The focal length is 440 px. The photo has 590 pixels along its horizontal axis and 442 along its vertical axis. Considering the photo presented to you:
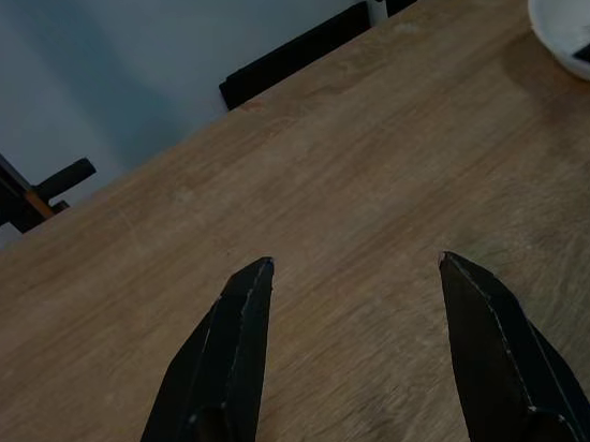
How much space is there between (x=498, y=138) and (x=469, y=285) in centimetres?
25.2

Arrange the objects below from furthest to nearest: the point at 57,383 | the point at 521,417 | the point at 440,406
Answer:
the point at 57,383
the point at 440,406
the point at 521,417

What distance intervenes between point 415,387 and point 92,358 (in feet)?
0.621

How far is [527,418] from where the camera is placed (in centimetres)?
6.4

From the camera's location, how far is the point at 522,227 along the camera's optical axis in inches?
9.74

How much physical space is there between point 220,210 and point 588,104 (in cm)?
28.1

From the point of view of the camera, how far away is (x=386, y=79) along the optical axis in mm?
401

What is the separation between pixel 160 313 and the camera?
0.280 meters

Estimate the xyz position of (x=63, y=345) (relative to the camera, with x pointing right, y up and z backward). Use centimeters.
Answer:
(-14.4, -7.8, -28.0)

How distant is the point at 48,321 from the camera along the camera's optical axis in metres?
0.300

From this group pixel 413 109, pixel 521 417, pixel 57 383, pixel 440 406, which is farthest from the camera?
pixel 413 109

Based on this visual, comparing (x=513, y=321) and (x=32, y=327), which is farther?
(x=32, y=327)

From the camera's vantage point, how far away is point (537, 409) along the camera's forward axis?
0.063m

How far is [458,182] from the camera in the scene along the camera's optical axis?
287 millimetres

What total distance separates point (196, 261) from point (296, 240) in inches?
2.78

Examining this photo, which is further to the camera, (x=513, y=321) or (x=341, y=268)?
(x=341, y=268)

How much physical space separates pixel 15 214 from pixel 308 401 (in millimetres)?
679

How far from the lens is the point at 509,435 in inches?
2.72

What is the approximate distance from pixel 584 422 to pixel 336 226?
9.10 inches

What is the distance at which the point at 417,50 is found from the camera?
0.423 m

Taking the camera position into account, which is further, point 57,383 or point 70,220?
point 70,220

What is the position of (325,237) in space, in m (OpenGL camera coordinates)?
(0.020, -0.011, -0.287)

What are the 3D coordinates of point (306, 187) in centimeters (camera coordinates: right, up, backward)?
(0.8, 2.6, -32.7)
